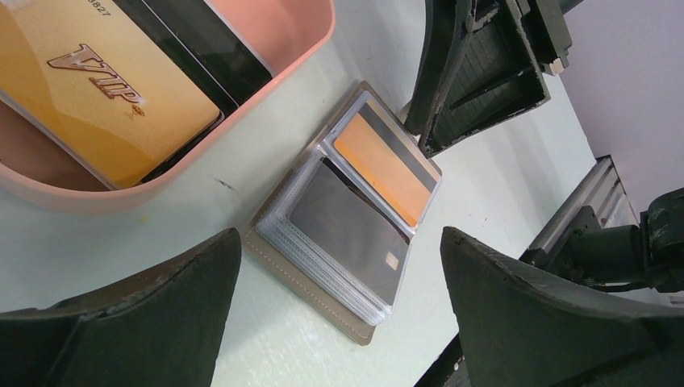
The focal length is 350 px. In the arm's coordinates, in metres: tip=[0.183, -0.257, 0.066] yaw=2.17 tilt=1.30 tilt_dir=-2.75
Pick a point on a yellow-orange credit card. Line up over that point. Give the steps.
Yellow-orange credit card: at (93, 84)
Going straight down, the gripper lands at: (291, 250)
Gap right in the image ≈ -0.097 m
Gap up in the image ≈ 0.051 m
Image right, in the arm's axes = (cos(yaw), sin(yaw)) = (cos(2.17), sin(2.17)) = (-0.564, 0.826)
Image up, in the arm's axes = (-sin(yaw), cos(yaw)) = (-0.826, -0.564)
Move = gap right · image right + gap up · image up = -0.097 · (-0.564, 0.826) + 0.051 · (-0.826, -0.564) = (0.013, -0.109) m
New position = tip + move = (0.183, -0.257) + (0.013, -0.109) = (0.196, -0.366) m
Distance to move = √(0.013² + (-0.109)²) = 0.110 m
Already lined up (within 0.02 m)? 0.110 ≥ 0.02, so no
